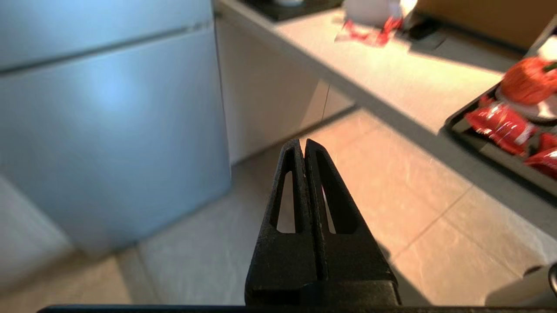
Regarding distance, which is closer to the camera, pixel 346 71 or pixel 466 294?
pixel 346 71

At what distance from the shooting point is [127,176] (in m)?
0.950

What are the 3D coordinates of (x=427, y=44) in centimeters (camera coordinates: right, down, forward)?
(35.8, -26.6, 67.5)

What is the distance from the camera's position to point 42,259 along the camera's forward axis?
1056 mm

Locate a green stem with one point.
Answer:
(550, 67)

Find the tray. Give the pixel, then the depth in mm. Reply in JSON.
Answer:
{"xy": [483, 150], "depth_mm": 413}

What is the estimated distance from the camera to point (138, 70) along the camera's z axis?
759 millimetres

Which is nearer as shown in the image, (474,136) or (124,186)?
(474,136)

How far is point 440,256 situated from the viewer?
49.85 inches

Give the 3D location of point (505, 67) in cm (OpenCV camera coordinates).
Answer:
(50.9, -19.7, 62.8)

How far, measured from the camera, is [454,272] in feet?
4.013

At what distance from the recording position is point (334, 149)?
1664 millimetres

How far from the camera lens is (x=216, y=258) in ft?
3.876

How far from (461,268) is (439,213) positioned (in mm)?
270

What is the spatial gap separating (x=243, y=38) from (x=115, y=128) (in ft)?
1.684

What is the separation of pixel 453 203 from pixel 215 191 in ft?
4.002

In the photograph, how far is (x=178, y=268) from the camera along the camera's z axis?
114.2cm

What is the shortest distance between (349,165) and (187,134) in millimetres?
936
